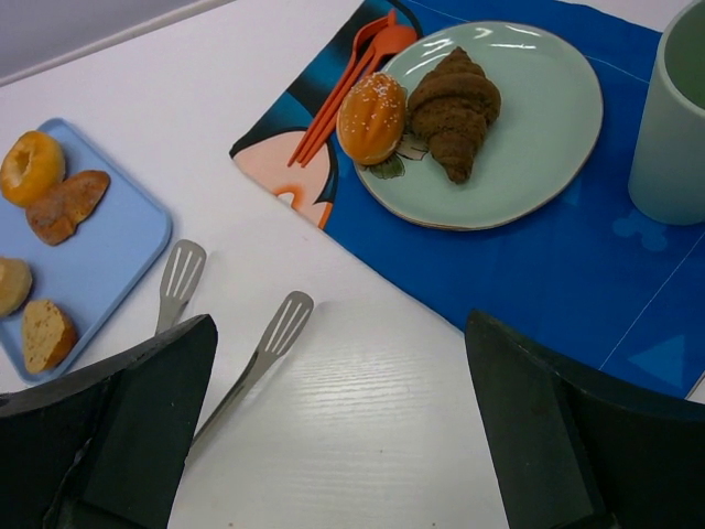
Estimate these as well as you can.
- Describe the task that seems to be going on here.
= The gripper seems to be moving bread items between a tray and a plate on a table.
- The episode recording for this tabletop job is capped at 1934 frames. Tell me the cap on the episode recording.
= 1934 frames
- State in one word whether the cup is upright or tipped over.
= Upright
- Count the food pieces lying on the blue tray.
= There are four food pieces on the blue tray.
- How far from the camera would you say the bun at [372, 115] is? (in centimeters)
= 33.8
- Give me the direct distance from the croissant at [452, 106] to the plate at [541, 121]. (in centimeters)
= 7.5
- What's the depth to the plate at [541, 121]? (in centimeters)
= 34.0
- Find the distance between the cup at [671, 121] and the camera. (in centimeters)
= 21.6
